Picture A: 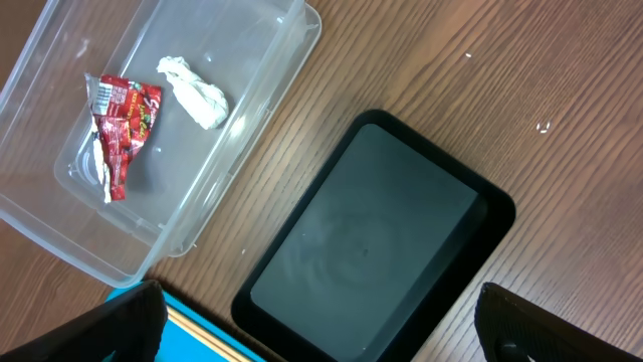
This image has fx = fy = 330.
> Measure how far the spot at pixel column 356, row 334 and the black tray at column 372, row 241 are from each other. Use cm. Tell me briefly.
approx 10.9 centimeters
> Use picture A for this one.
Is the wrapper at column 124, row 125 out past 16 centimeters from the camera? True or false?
true
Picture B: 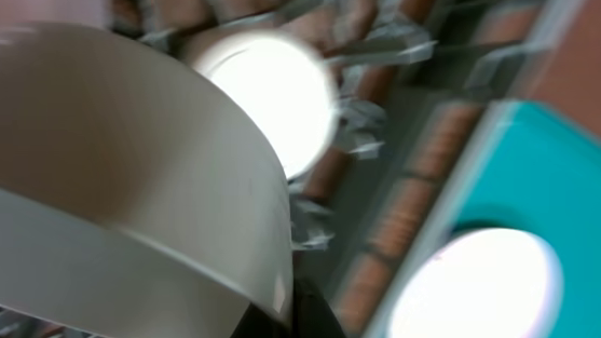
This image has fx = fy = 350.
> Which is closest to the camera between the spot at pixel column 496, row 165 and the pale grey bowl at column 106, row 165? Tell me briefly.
The pale grey bowl at column 106, row 165 is closer.
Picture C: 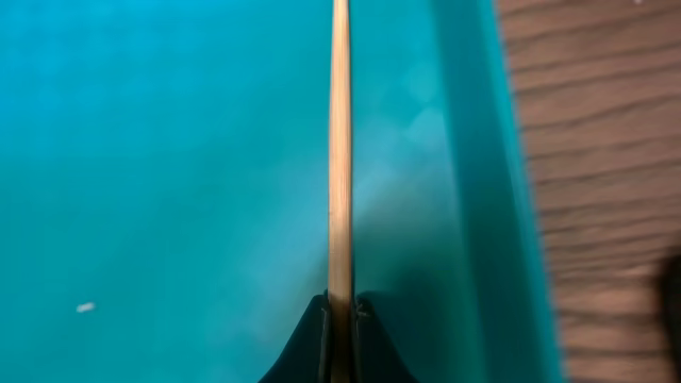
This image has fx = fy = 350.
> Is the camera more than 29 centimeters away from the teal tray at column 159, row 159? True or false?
false
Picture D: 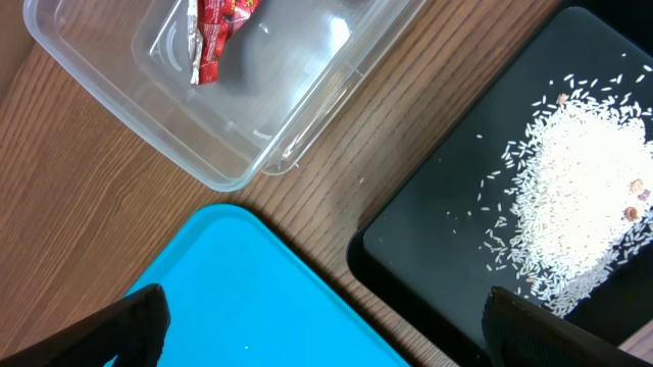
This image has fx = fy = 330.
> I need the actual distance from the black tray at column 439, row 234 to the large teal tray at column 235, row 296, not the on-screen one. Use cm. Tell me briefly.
Just about 20.1 centimeters.
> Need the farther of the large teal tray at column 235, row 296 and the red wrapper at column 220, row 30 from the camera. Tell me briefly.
The large teal tray sits farther back.
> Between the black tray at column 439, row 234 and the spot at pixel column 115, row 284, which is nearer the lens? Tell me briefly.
The black tray at column 439, row 234 is closest.
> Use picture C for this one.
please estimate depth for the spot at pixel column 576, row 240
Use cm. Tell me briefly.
Somewhere near 10.0 centimeters.
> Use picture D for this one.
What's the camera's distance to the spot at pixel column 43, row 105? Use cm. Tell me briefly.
It's about 34.1 centimeters away.
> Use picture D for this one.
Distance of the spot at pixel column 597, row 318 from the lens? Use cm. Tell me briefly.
About 26.3 centimeters from the camera.
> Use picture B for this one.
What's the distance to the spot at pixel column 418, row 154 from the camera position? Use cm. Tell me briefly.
It's about 21.6 centimeters away.
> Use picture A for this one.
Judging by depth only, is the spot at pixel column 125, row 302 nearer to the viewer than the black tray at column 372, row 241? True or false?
true
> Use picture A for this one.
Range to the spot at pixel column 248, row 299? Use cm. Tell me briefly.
Somewhere near 38.0 centimeters.
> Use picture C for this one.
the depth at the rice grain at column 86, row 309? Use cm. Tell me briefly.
Estimated at 11.1 centimeters.
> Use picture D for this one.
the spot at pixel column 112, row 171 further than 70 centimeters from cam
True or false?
false
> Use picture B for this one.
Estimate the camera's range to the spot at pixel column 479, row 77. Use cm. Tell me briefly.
About 20.2 centimeters from the camera.
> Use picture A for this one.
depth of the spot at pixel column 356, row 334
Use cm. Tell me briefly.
It's roughly 37.2 centimeters from the lens.
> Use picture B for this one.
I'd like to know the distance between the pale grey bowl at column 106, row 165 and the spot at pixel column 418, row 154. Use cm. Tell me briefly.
They're about 18.8 centimeters apart.
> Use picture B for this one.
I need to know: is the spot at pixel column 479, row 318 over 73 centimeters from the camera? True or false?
false
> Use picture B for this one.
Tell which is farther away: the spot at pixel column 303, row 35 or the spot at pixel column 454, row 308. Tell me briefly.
The spot at pixel column 454, row 308 is farther.
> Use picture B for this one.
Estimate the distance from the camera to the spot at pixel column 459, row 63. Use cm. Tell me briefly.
22.0 centimeters or so.
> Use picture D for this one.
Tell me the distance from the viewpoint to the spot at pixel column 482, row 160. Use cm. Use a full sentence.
The camera is 26.7 centimeters from the spot at pixel column 482, row 160.
